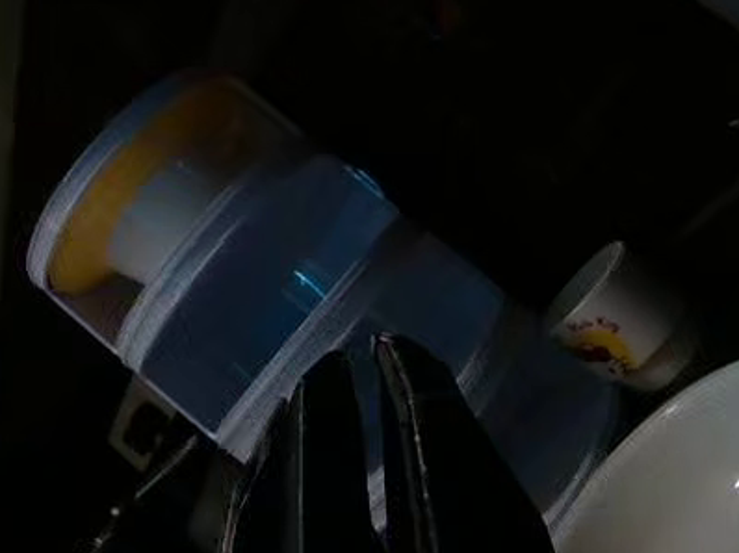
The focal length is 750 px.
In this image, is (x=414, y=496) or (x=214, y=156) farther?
(x=214, y=156)

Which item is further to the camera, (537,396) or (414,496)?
(537,396)

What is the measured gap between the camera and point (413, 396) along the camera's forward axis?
8.8 centimetres

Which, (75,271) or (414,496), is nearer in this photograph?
(414,496)

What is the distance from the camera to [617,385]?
0.536 metres

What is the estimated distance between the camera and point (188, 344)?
1.698ft

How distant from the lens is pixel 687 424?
0.356 meters

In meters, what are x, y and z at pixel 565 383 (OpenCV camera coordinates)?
(0.137, 0.075, 0.538)

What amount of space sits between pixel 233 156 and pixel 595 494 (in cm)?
32.0

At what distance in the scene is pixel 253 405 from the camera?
51.2cm

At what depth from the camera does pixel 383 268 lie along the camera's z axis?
20.34 inches

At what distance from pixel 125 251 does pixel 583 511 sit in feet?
1.140

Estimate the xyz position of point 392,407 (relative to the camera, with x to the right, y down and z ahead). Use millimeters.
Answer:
(3, 15, 90)

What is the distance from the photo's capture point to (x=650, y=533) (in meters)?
0.351

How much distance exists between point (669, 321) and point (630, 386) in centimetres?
5.6

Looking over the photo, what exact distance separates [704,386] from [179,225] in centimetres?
33.7

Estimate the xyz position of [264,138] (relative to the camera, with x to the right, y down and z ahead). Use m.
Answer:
(-0.078, -0.102, 0.540)

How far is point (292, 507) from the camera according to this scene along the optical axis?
0.073 meters

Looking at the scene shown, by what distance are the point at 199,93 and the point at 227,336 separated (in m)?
0.176

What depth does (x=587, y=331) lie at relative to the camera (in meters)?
0.513

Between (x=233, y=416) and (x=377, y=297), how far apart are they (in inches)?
5.21
